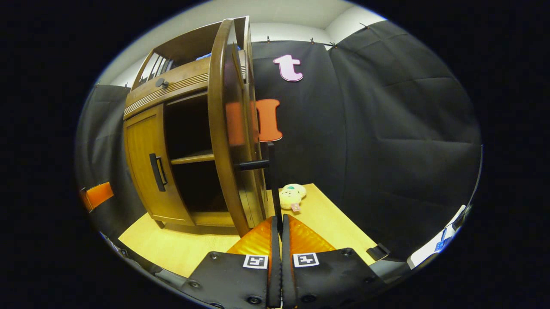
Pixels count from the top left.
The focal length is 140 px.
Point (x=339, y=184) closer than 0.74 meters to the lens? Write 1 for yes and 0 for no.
1

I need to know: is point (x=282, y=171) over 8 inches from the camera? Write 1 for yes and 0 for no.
1

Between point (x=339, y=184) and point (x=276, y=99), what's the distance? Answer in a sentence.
The direct distance between point (x=339, y=184) and point (x=276, y=99) works out to 333 millimeters.

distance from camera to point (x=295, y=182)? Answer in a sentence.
Measured from the camera, point (x=295, y=182) is 369 millimeters away.

